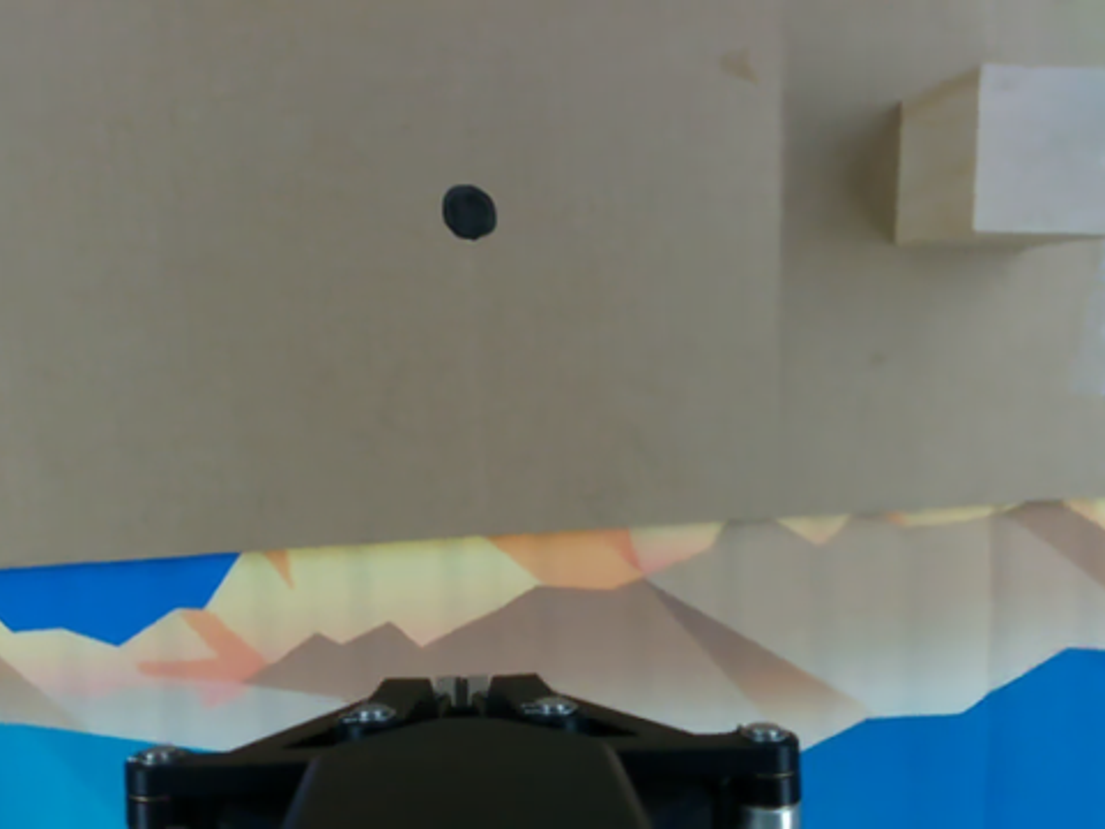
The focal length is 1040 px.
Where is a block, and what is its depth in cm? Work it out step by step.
Pixel: (1020, 134)
Opposite edges: (1019, 67), (1019, 242)
Size in the image = 242 − 67 = 175 px
True size ≈ 6.1 cm
Depth = focal length × true size ÷ size in the image = 1040 × 6.1 ÷ 175 = 36.3 cm
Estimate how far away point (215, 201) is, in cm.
41.6
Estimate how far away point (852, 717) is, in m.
0.455
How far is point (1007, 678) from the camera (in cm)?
45.8
